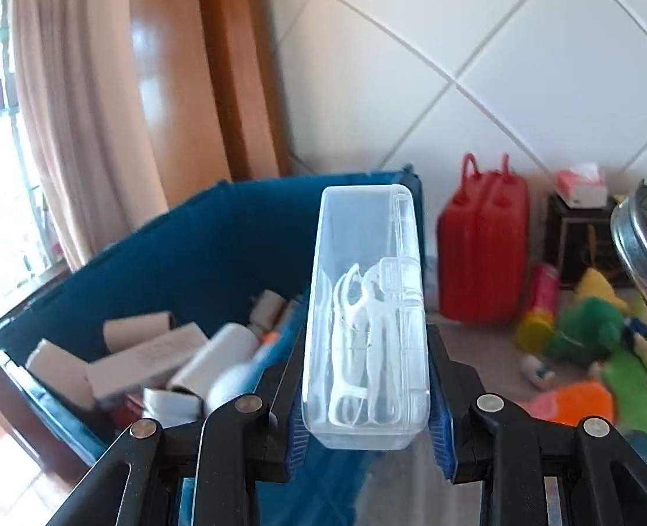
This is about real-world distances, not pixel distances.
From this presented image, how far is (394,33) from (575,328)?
70.0cm

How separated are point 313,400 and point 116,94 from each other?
5.160 ft

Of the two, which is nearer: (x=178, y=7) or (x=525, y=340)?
(x=525, y=340)

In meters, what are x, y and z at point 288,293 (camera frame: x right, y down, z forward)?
(-0.074, 0.065, 0.764)

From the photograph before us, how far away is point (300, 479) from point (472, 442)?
0.183 metres

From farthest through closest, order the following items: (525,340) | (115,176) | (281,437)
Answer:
(115,176), (525,340), (281,437)

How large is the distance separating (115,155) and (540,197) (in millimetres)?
1591

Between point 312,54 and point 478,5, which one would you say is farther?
point 312,54

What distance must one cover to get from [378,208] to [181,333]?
11.65 inches

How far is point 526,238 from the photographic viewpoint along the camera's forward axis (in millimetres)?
582

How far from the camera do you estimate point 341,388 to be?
8.8 cm

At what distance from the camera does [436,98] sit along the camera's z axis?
0.707m

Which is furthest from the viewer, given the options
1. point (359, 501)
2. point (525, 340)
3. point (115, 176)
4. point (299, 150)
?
point (115, 176)

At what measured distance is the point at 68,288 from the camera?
0.405 m

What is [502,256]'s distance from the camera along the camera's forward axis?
50.8 cm

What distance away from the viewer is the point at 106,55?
3.663ft

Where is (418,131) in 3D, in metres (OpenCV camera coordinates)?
(0.214, -0.301, 0.763)

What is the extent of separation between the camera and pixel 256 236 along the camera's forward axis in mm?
740

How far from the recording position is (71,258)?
1.189m

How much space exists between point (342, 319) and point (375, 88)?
78.5 cm

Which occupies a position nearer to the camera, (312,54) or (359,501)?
(359,501)

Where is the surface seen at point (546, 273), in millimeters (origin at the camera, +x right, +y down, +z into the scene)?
(438, 26, 614)

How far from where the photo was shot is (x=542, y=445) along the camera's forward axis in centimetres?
6.3
